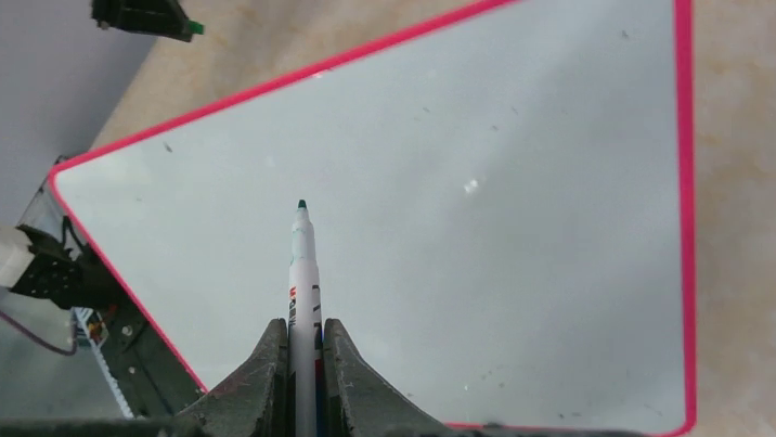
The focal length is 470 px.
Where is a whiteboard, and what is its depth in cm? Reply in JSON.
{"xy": [477, 145], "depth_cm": 23.4}
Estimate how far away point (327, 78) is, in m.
0.240
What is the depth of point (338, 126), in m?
0.255
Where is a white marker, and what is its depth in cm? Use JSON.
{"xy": [305, 325], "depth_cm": 12.7}
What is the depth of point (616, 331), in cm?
27.3
